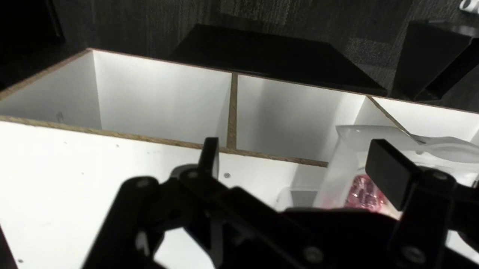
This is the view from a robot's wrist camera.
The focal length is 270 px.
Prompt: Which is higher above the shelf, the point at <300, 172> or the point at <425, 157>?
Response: point at <425, 157>

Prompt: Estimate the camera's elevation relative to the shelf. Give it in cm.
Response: 27.0

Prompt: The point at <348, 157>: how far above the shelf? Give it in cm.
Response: 6.9

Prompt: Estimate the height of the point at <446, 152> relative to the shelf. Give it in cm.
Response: 9.4

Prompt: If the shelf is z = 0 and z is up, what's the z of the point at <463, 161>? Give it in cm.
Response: 10.1

